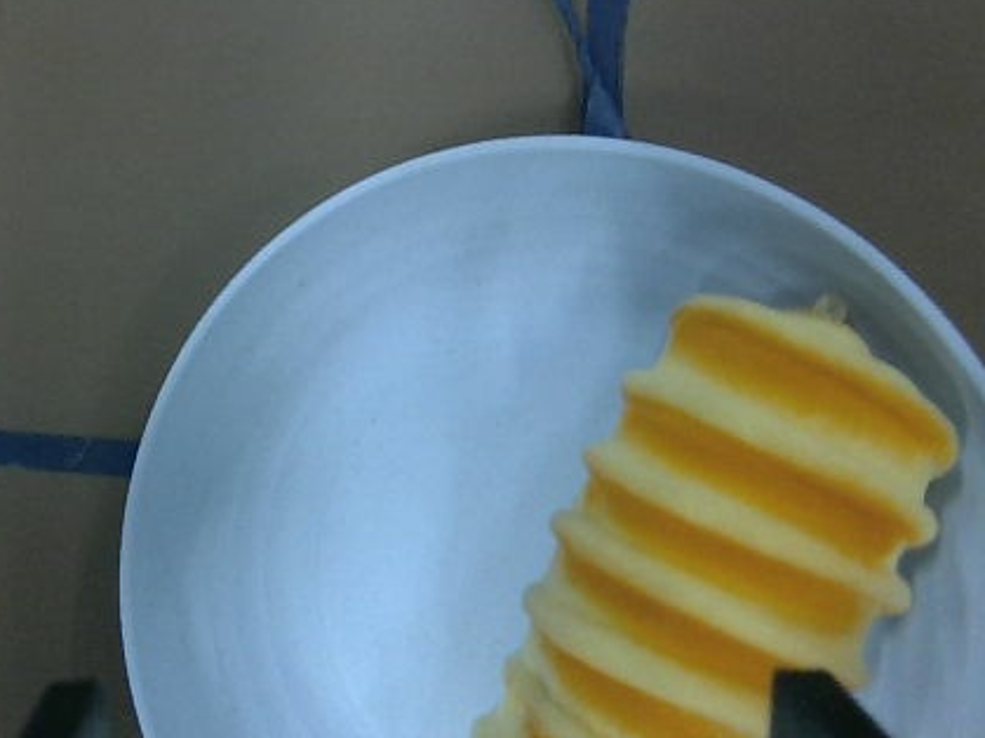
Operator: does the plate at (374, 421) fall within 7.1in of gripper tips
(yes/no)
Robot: Yes
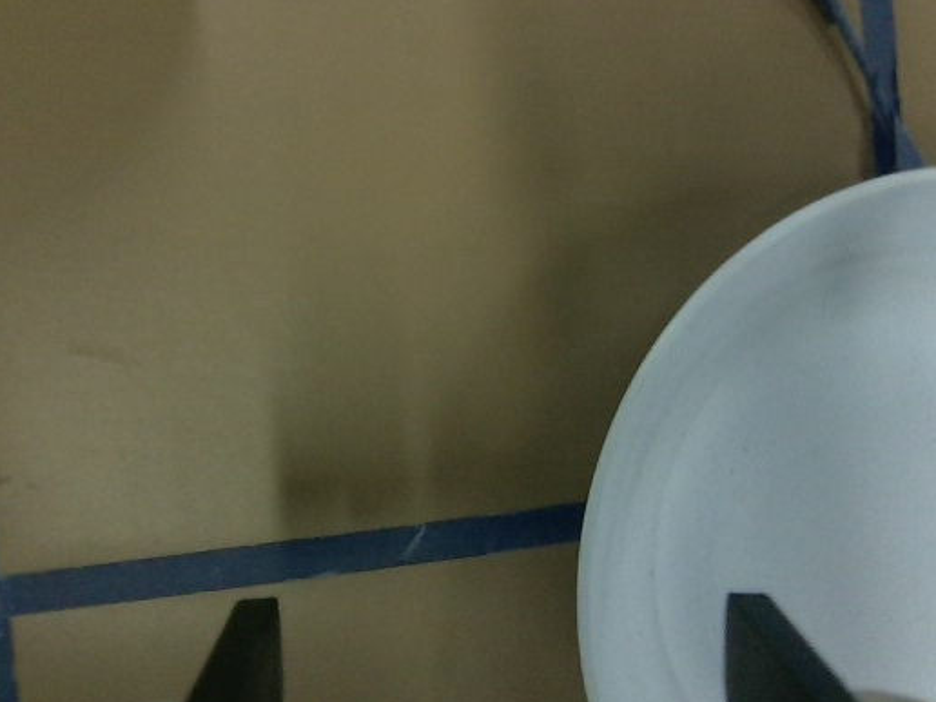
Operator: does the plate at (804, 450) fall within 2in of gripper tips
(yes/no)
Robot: No
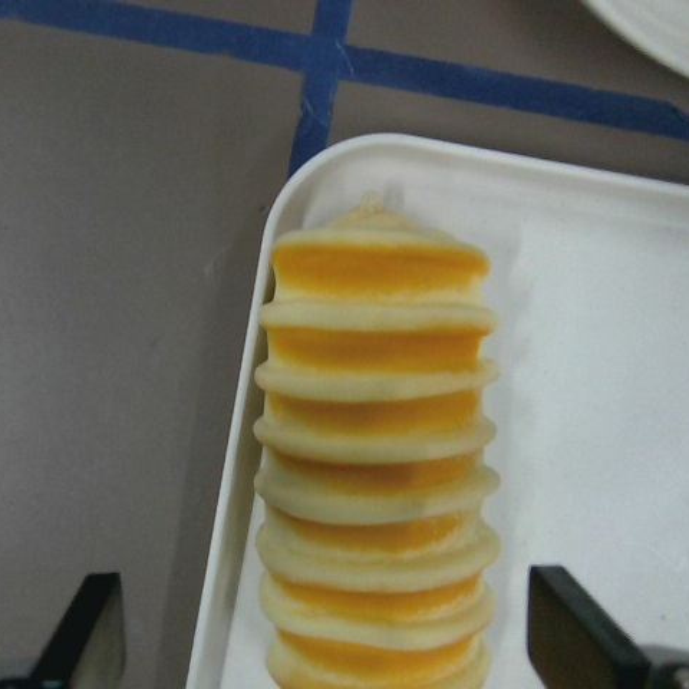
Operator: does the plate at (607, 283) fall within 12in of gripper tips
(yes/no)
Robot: Yes
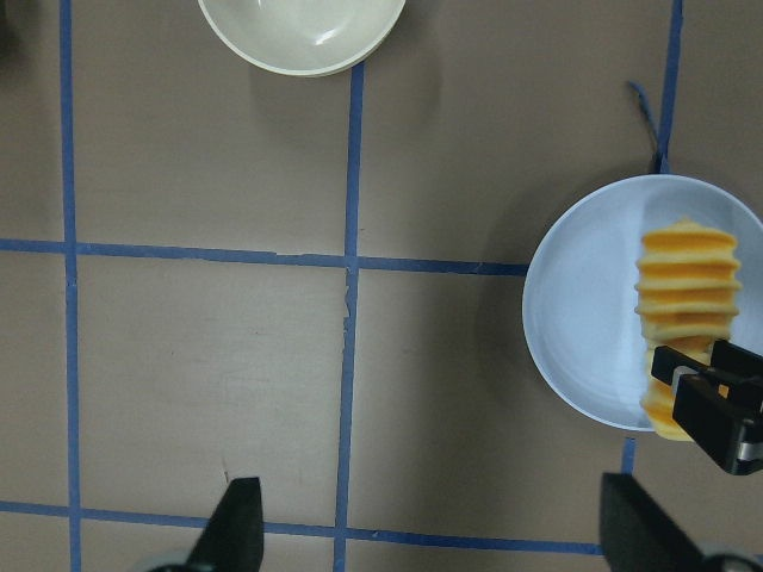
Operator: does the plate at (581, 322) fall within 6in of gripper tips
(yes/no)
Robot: No
